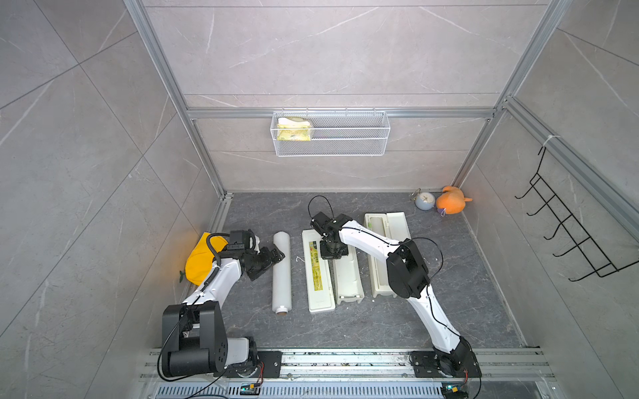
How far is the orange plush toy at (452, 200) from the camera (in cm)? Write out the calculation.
Opposite edges: (441, 192), (462, 209)
Actual size ≈ 11.6 cm
Size in the image = √((462 - 441)² + (209 - 192)²) = 27 px
Focal length ≈ 240 px
Depth = focal length × actual size / size in the image = 240 × 11.6 / 27 = 103.1 cm
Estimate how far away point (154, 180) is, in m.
0.794
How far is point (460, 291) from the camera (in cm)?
90.7
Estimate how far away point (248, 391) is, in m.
0.737
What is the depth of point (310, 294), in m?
0.863
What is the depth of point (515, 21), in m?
0.729
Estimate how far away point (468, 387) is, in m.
0.718
